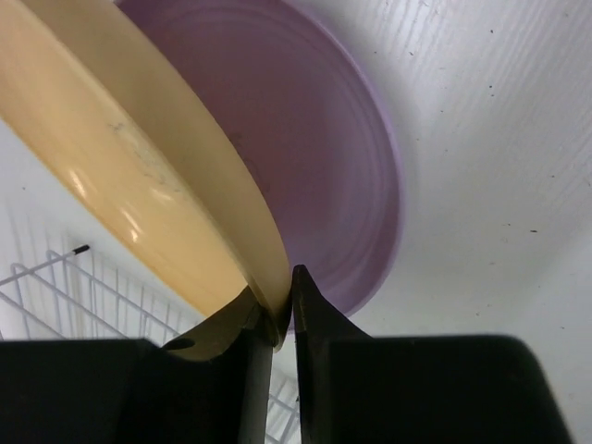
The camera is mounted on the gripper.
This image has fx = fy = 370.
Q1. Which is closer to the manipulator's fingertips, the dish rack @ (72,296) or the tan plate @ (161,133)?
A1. The tan plate

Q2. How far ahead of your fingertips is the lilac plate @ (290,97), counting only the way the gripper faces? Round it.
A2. 8cm

